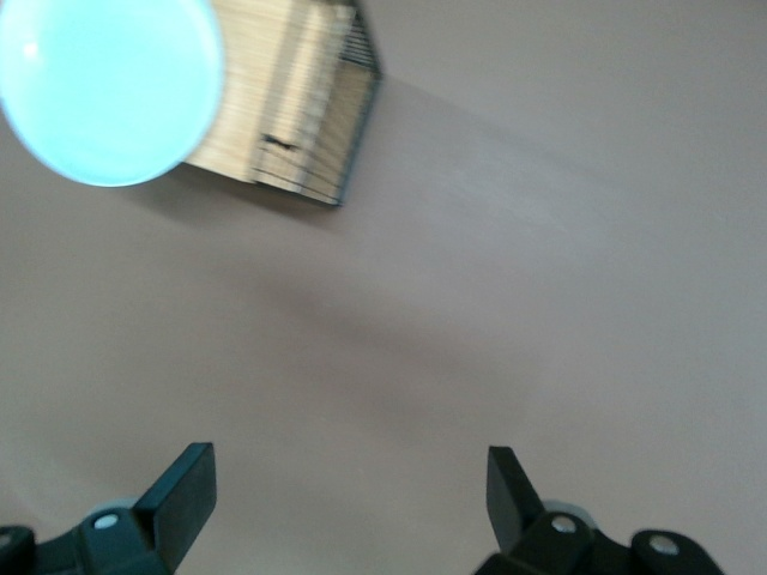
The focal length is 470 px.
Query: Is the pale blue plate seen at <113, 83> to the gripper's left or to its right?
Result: I'd say left.
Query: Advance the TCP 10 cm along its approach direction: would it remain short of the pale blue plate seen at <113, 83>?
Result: Yes
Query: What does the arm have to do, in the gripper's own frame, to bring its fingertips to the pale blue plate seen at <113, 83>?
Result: The gripper should go 20.6 cm left, 20.0 cm up and 23.1 cm forward.
